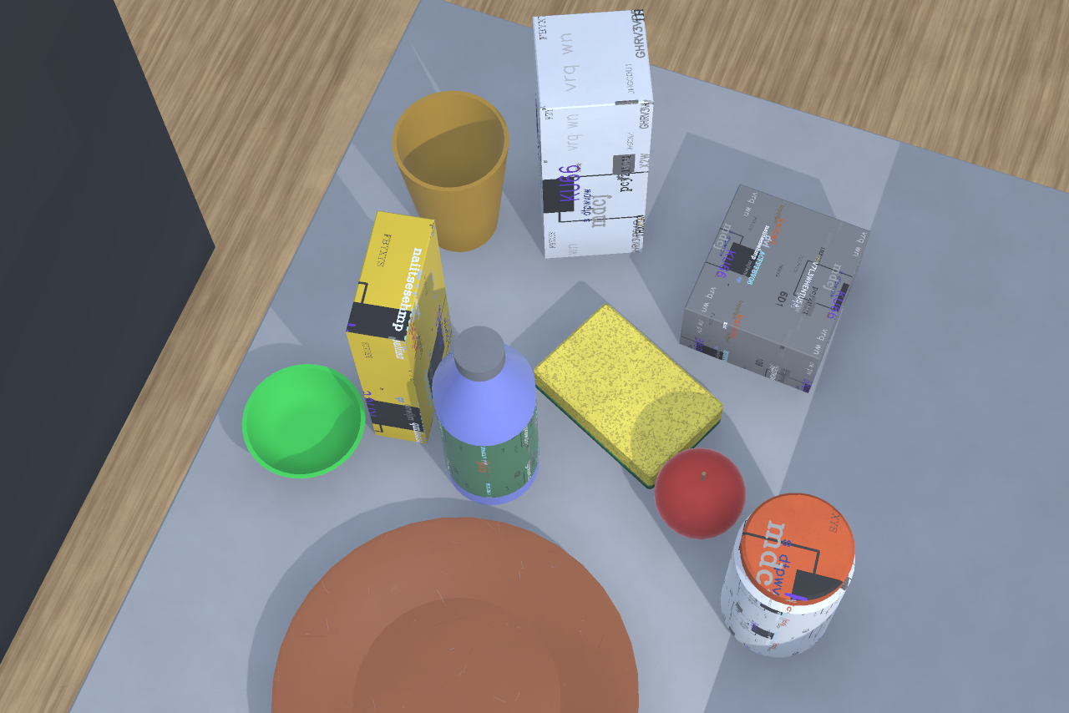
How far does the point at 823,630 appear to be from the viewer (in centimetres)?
107.3

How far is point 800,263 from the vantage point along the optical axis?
1.150m

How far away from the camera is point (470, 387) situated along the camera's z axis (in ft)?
3.305

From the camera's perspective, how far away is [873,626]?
1106 millimetres

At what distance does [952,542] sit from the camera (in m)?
1.128

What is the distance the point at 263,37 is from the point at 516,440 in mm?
1166

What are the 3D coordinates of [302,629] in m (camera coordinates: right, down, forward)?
(-0.148, 0.175, 1.093)

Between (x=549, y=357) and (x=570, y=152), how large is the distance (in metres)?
0.149

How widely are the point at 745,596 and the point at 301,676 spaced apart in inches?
11.34

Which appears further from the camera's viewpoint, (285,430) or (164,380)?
(164,380)

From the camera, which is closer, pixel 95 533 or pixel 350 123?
pixel 95 533

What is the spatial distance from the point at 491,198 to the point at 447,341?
0.104m

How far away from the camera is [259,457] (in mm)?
1137

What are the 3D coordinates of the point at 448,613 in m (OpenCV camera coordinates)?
(-0.056, 0.167, 1.112)

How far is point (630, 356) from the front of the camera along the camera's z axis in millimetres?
1158

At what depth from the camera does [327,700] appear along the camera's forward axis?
1.085m

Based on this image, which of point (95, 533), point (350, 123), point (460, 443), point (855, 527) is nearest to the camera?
point (460, 443)
